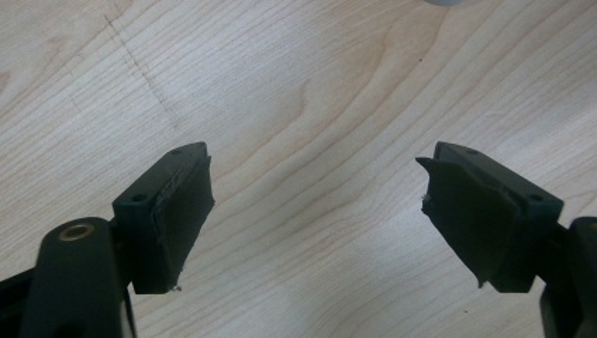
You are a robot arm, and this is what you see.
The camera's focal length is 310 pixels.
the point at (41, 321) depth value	1.9 inches
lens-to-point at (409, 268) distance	6.4 inches
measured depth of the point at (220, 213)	6.5 inches
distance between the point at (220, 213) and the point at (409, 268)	4.1 inches
